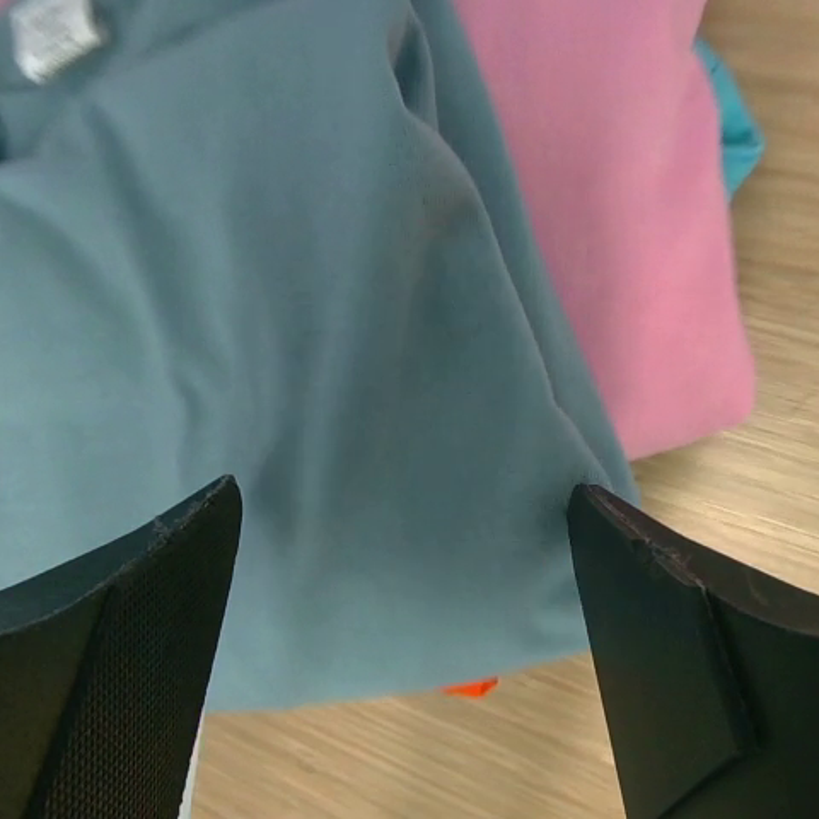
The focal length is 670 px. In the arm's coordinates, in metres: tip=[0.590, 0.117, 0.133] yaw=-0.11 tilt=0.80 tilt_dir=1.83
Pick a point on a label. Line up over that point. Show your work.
Label: pixel (57, 33)
Spot straight below the gripper: (434, 478)
Offset right in the image ≈ -0.103 m
Offset up in the image ≈ 0.114 m
Image right, in the arm's axes = (cos(yaw), sin(yaw)) = (cos(-0.11), sin(-0.11)) = (0.994, -0.110)
Image up, in the arm's axes = (-sin(yaw), cos(yaw)) = (0.110, 0.994)
Move = offset right × image right + offset up × image up = -0.103 × (0.994, -0.110) + 0.114 × (0.110, 0.994) = (-0.090, 0.125) m
Target = tip + move = (0.590, 0.117) + (-0.090, 0.125) = (0.500, 0.242) m
Distance to move = √((-0.090)² + 0.125²) = 0.154 m
Lined up before moving (within 0.02 m)? 0.154 ≥ 0.02, so no
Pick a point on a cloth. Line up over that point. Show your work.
Cloth: pixel (599, 86)
Spot straight below the gripper: (434, 478)
Offset right in the image ≈ 0.035 m
Offset up in the image ≈ 0.095 m
Image right, in the arm's axes = (cos(yaw), sin(yaw)) = (cos(-0.11), sin(-0.11)) = (0.994, -0.110)
Image up, in the arm's axes = (-sin(yaw), cos(yaw)) = (0.110, 0.994)
Move = offset right × image right + offset up × image up = 0.035 × (0.994, -0.110) + 0.095 × (0.110, 0.994) = (0.045, 0.091) m
Target = tip + move = (0.590, 0.117) + (0.045, 0.091) = (0.635, 0.208) m
Distance to move = √(0.045² + 0.091²) = 0.102 m
Lined up before moving (within 0.02 m)? 0.102 ≥ 0.02, so no
